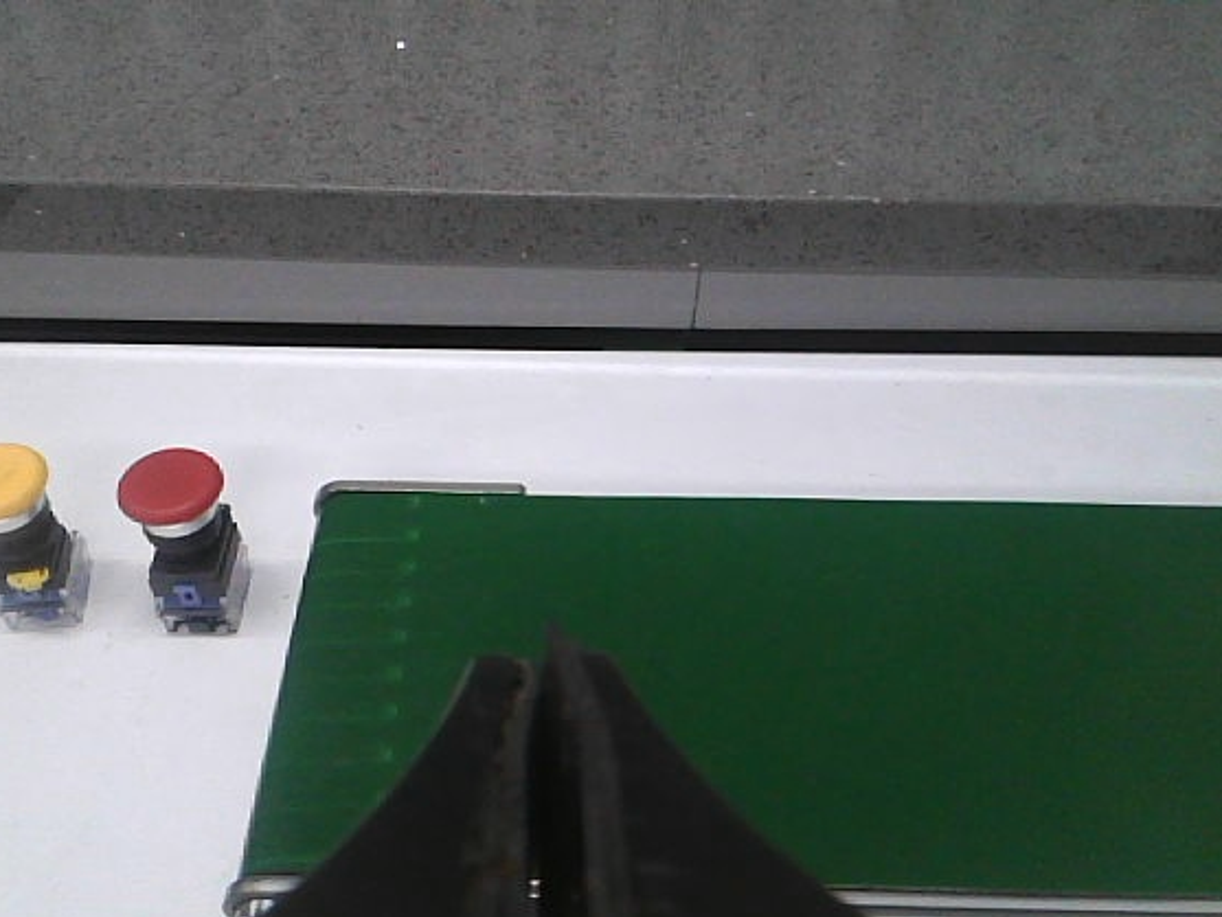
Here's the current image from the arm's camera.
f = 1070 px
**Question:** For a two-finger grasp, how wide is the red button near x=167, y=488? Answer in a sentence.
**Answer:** Width-wise, the red button near x=167, y=488 comes in at 3.7 cm.

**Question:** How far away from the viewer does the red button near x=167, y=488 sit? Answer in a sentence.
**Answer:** The camera is separated from the red button near x=167, y=488 by 40.2 cm.

